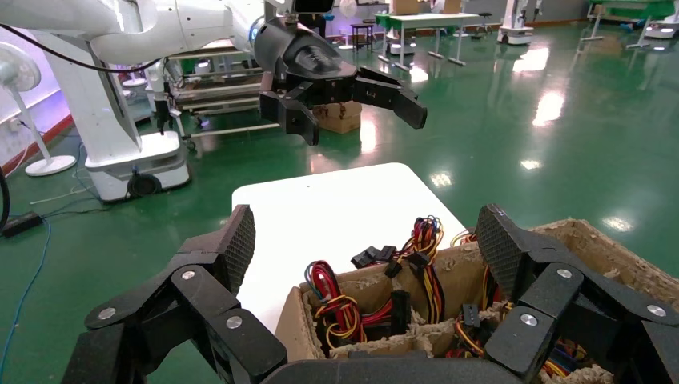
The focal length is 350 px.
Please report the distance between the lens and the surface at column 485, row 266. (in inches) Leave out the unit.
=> 17.8
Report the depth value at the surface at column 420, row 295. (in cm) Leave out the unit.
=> 43.0
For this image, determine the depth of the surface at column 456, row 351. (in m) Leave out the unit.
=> 0.379
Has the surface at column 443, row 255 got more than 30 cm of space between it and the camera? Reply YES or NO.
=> YES
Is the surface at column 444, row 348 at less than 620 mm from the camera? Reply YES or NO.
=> YES
